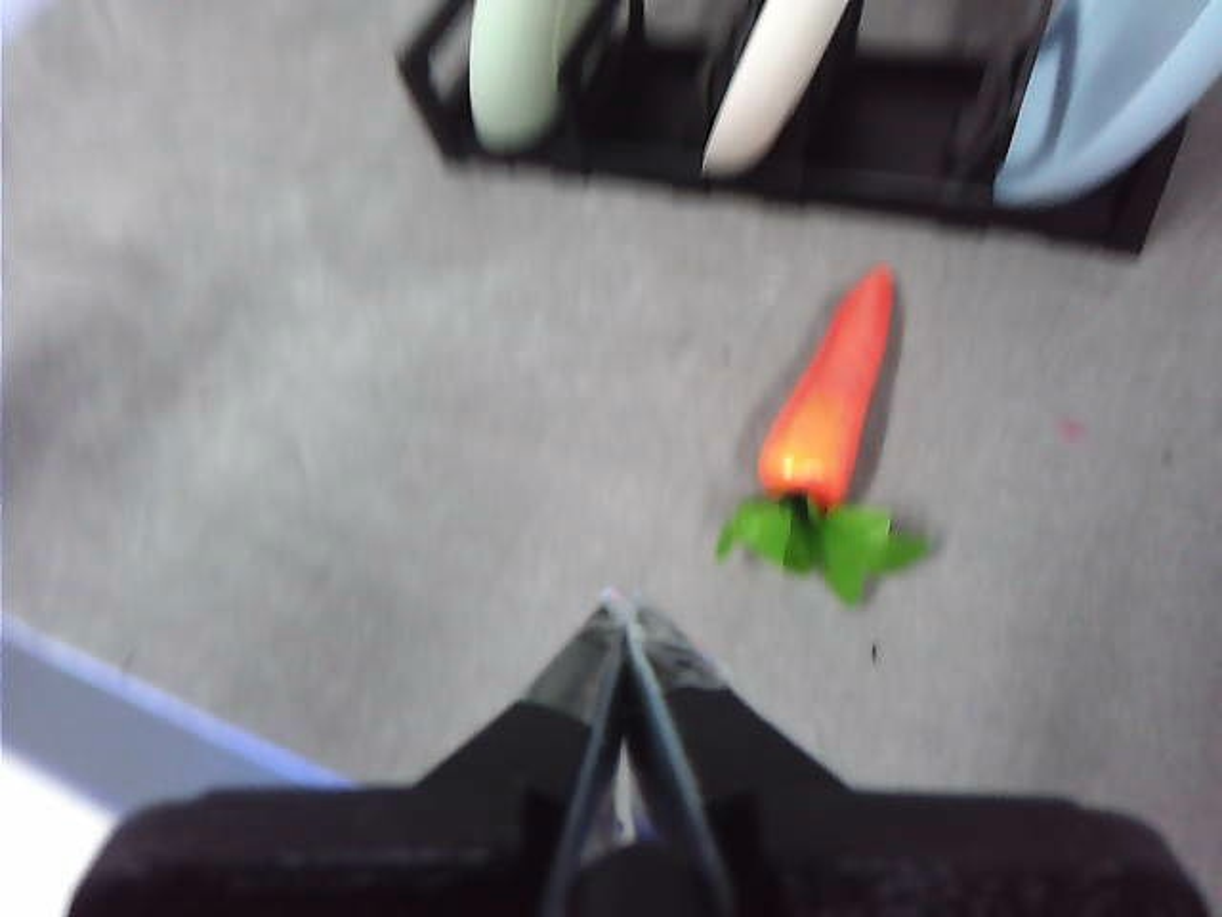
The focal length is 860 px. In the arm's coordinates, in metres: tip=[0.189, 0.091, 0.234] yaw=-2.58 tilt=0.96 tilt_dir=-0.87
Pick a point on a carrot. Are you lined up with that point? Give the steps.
Carrot: pixel (808, 457)
Going straight down, the gripper lands at: (731, 854)
Offset right in the picture ≈ 0.043 m
Offset up in the picture ≈ 0.142 m
Picture right, in the arm's axes = (cos(yaw), sin(yaw)) = (cos(-2.58), sin(-2.58)) = (-0.846, -0.533)
Picture up, in the arm's axes = (-sin(yaw), cos(yaw)) = (0.533, -0.846)
Move = offset right × picture right + offset up × picture up = 0.043 × (-0.846, -0.533) + 0.142 × (0.533, -0.846) = (0.039, -0.143) m
New position = tip + move = (0.189, 0.091) + (0.039, -0.143) = (0.228, -0.052) m
Distance to move = √(0.039² + (-0.143)²) = 0.148 m
Lined up (within 0.02 m)? 0.148 ≥ 0.02, so no
